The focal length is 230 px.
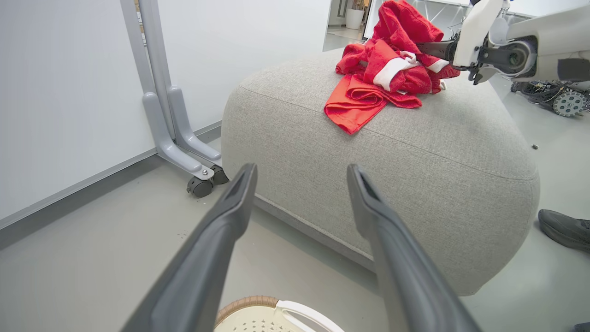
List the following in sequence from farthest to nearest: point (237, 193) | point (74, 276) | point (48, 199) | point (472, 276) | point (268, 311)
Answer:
point (48, 199) → point (74, 276) → point (472, 276) → point (268, 311) → point (237, 193)

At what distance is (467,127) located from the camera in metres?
0.326

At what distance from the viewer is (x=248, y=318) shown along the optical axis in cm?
29.6

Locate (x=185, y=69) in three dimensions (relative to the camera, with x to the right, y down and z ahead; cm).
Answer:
(-31.1, -25.1, 62.8)

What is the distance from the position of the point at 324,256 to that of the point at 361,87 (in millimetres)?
376

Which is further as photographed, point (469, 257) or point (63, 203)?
point (63, 203)

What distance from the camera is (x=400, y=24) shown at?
1.166 ft

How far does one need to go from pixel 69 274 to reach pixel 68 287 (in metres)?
0.031

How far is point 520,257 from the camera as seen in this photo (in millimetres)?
576

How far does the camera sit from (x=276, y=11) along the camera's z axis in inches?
33.77

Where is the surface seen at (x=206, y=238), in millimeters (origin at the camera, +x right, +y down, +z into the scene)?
(-26, 23, 66)

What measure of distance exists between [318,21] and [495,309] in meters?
1.290

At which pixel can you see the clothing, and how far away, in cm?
(382, 78), 33.9 cm

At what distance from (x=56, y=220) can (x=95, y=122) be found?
0.821 feet

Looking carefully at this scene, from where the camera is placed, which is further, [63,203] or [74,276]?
[63,203]

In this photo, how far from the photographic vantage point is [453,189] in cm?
29.5

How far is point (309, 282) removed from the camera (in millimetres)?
466

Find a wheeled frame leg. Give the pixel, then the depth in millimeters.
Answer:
(175, 138), 675 millimeters

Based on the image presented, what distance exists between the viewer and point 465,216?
29.4 cm
